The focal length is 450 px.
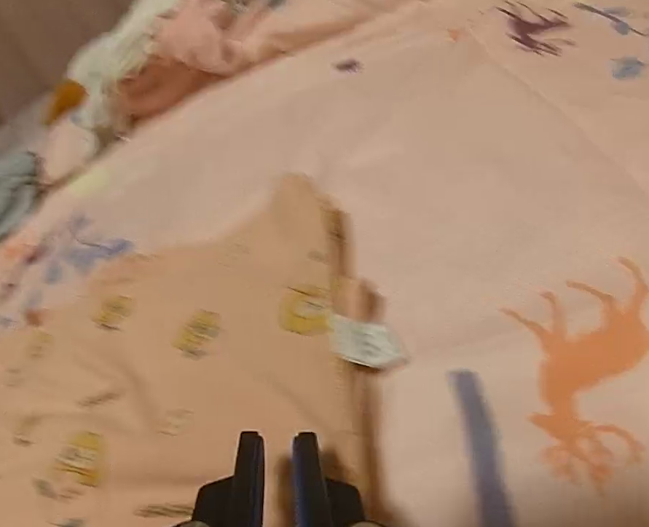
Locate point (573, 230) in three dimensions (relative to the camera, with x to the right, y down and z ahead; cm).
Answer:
(10.2, -1.7, 16.3)

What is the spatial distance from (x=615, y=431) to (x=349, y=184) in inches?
7.18

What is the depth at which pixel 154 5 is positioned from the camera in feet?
1.61

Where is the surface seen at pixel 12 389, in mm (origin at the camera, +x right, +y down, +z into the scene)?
(-205, 77, 232)

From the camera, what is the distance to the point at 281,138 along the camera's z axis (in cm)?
33.8

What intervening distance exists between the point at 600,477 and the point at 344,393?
86mm

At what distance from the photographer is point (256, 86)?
452 mm

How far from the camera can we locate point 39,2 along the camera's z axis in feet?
3.45

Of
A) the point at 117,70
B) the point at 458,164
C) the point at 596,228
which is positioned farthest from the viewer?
the point at 117,70

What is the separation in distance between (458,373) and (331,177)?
0.15 meters

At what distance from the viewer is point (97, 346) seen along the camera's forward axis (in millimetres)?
219

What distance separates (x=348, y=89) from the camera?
35.7cm

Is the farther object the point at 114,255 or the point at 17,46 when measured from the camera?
the point at 17,46

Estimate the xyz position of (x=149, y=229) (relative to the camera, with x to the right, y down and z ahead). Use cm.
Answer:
(-13.3, -2.9, 32.5)

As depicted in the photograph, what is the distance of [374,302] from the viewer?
0.18 m

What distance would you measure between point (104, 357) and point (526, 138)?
25.4 cm

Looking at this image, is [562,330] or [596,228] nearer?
[562,330]

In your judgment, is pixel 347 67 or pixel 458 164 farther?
pixel 347 67

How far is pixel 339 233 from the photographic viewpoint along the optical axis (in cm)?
21.5

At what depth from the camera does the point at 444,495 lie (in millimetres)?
110

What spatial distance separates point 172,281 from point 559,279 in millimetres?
185

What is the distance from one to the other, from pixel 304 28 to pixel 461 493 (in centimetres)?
54.2

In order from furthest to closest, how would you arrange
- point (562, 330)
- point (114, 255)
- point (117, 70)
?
point (117, 70)
point (114, 255)
point (562, 330)
